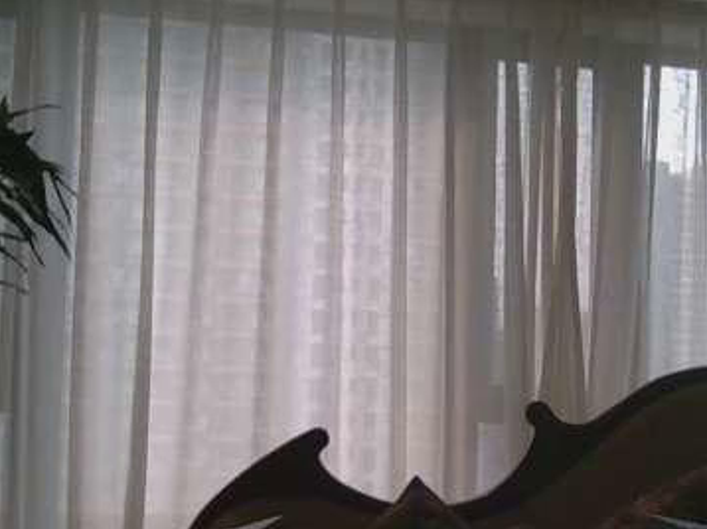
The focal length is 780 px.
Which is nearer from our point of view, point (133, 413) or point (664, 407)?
point (664, 407)

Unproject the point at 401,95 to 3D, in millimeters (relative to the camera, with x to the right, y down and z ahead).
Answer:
(161, -544, 2593)

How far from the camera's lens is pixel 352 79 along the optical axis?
8.502 feet

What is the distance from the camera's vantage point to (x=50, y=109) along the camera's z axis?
2.52 m

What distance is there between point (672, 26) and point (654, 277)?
2.910 ft

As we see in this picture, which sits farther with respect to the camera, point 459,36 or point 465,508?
point 459,36

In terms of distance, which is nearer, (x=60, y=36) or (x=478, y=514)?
(x=478, y=514)

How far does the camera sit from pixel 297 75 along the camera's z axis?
8.467ft

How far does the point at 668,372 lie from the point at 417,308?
2.874 ft

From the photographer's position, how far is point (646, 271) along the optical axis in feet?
8.42

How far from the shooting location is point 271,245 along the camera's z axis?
2494 mm

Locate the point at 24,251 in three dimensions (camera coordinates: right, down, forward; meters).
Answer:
(-0.986, -0.032, 2.450)

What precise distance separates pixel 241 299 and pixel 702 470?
4.708 feet

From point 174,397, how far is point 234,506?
693 mm

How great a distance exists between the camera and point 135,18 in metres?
2.58

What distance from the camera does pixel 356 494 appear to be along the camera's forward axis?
1.84 meters

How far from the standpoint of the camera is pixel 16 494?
2338 mm

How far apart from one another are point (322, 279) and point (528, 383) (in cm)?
74.7

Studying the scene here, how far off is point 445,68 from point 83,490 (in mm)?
1753

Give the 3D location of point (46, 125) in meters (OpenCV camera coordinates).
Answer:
(-0.928, -0.415, 2.507)

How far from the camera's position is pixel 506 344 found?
249.2 centimetres
